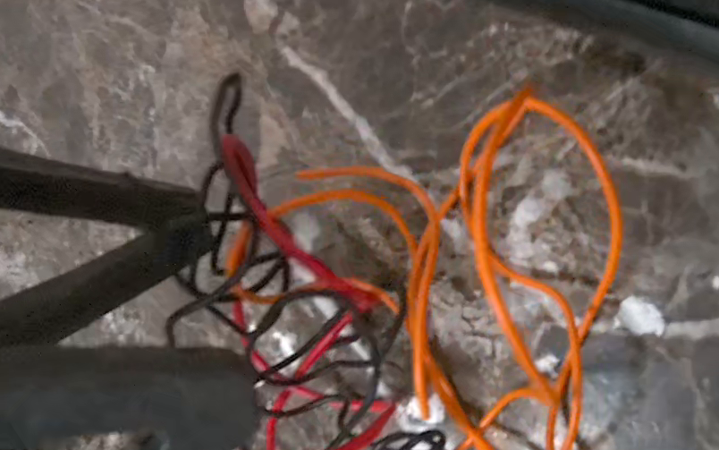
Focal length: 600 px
**The surface at (115,375) to the surface at (147,311), how far? Reply in plain English.**
Close to 14.9 cm.

**Which one is more distant from the lens: the surface at (148,339) or the surface at (540,152)? Reply in plain English.**
Looks like the surface at (148,339).

**How far away from the viewer does the surface at (115,375) sit? Reply in plain English.**
I'd estimate 9.6 cm.

**Distance of the surface at (43,189) from the lens? Reply in plain English.**
About 14.9 cm.

